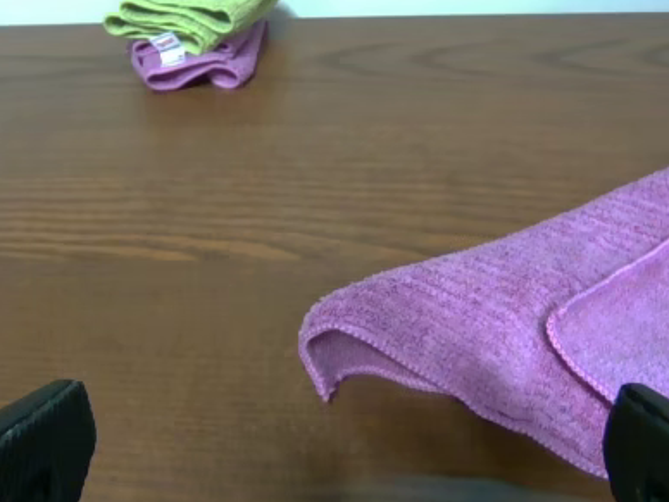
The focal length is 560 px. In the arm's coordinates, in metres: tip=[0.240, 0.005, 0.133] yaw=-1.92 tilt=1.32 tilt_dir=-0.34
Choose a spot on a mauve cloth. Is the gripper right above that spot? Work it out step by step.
Mauve cloth: pixel (226, 64)
Where the gripper would land: below the picture
Gap right in the picture ≈ -0.103 m
Gap up in the picture ≈ 0.380 m
Picture right, in the arm's axes = (cos(yaw), sin(yaw)) = (cos(-1.92), sin(-1.92)) = (-0.342, -0.940)
Picture up, in the arm's axes = (-sin(yaw), cos(yaw)) = (0.940, -0.342)
Move = gap right * picture right + gap up * picture up = -0.103 * (-0.342, -0.940) + 0.380 * (0.940, -0.342) = (0.392, -0.033) m
Goal = tip + move = (0.240, 0.005) + (0.392, -0.033) = (0.632, -0.028) m
Distance to move = sqrt(0.392^2 + (-0.033)^2) = 0.393 m
Lined up (within 0.02 m)? 0.393 >= 0.02, so no
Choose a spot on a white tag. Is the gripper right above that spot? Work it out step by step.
White tag: pixel (164, 42)
Where the gripper would land: below the picture
Gap right in the picture ≈ -0.154 m
Gap up in the picture ≈ 0.387 m
Picture right, in the arm's axes = (cos(yaw), sin(yaw)) = (cos(-1.92), sin(-1.92)) = (-0.342, -0.940)
Picture up, in the arm's axes = (-sin(yaw), cos(yaw)) = (0.940, -0.342)
Move = gap right * picture right + gap up * picture up = -0.154 * (-0.342, -0.940) + 0.387 * (0.940, -0.342) = (0.416, 0.012) m
Goal = tip + move = (0.240, 0.005) + (0.416, 0.012) = (0.656, 0.017) m
Distance to move = sqrt(0.416^2 + 0.012^2) = 0.416 m
Lined up (within 0.02 m)? 0.416 >= 0.02, so no
